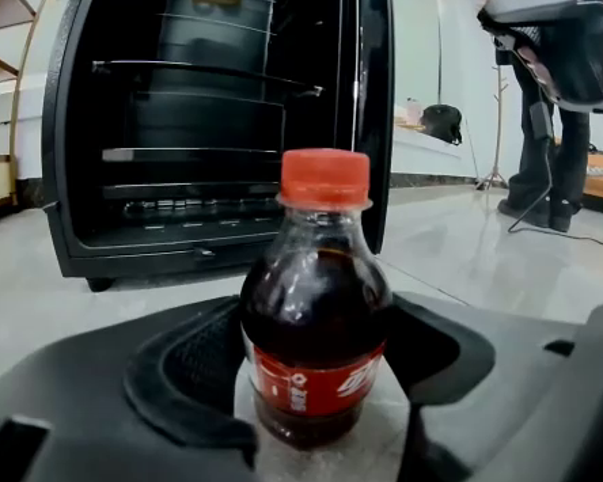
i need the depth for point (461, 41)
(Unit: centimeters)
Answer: Its depth is about 114.0 centimeters.
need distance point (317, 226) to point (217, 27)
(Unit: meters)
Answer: Just about 0.592 meters.
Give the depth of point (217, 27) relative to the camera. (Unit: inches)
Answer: 12.5 inches, roughly.
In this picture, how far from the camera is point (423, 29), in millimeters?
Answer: Roughly 1090 millimeters from the viewpoint.
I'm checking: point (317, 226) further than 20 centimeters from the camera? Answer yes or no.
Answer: No.
